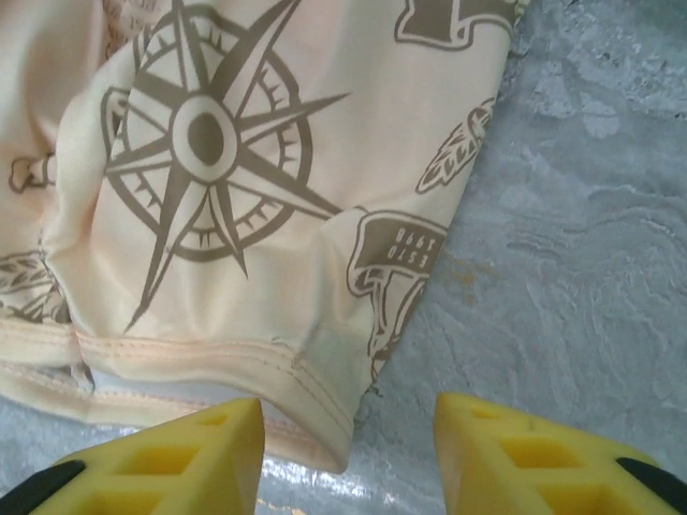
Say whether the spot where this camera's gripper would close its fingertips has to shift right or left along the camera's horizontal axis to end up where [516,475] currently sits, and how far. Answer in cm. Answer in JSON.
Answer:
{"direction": "right", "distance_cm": 2.3}

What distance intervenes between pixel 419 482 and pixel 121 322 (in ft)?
0.352

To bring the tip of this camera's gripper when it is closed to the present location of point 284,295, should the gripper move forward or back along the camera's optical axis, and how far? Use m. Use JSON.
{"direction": "forward", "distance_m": 0.032}

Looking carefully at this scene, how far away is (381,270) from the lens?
129mm

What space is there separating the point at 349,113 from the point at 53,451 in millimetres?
152

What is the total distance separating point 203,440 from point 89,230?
9.2 cm

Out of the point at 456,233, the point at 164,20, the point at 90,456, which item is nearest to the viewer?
the point at 90,456

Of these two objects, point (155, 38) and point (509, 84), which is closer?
point (155, 38)

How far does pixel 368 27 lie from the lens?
0.126 m

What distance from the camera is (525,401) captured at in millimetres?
134

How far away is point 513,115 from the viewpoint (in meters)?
0.142

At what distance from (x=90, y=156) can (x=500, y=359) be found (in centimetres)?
14.1

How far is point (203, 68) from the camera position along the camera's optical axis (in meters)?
0.119

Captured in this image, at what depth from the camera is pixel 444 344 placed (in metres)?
0.137

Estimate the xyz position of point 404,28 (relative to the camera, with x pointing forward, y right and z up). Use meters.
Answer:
(0.127, 0.018, 0.070)

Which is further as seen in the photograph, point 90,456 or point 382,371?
point 382,371

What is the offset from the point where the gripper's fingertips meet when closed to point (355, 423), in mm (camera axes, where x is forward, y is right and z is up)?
(43, 3, -19)

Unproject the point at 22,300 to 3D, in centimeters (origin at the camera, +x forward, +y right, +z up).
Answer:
(14.8, -11.5, -1.5)

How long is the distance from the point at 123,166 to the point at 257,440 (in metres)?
0.087

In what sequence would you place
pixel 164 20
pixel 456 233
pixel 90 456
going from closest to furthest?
pixel 90 456 < pixel 164 20 < pixel 456 233

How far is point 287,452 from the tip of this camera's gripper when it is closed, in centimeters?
4.5

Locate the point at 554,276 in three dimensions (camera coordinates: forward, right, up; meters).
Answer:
(0.136, 0.068, -0.006)

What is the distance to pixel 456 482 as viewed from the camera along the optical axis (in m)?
0.079

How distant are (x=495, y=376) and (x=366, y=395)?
42mm

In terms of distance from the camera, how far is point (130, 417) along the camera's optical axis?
13.9cm

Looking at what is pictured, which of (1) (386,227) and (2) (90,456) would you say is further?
(1) (386,227)

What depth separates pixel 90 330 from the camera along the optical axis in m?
0.131
